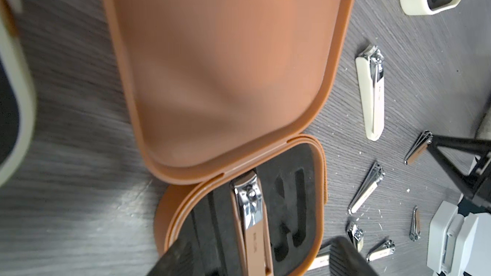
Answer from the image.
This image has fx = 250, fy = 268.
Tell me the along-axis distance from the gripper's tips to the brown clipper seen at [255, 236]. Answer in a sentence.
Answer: To be level with the brown clipper seen at [255, 236], the gripper must still advance 0.031 m.
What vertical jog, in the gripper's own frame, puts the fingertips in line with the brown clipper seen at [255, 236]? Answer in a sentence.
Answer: In the gripper's frame, the vertical correction needed to align with the brown clipper seen at [255, 236] is 0.030 m down.
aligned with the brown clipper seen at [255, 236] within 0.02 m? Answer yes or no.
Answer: no
